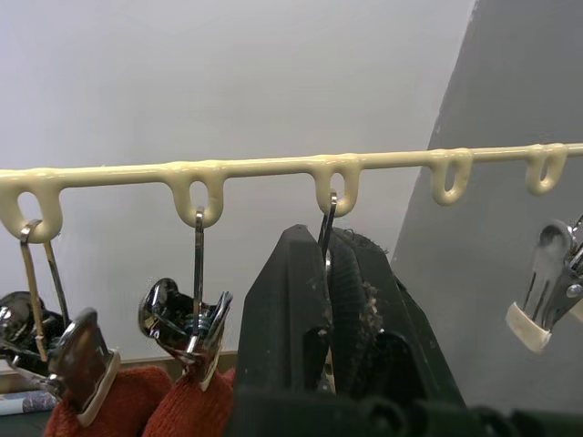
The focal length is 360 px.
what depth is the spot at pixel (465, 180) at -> 127 mm
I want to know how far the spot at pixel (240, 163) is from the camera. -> 122 mm
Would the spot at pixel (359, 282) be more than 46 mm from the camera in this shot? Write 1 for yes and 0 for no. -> 1
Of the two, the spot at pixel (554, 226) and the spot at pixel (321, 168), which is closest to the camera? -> The spot at pixel (321, 168)
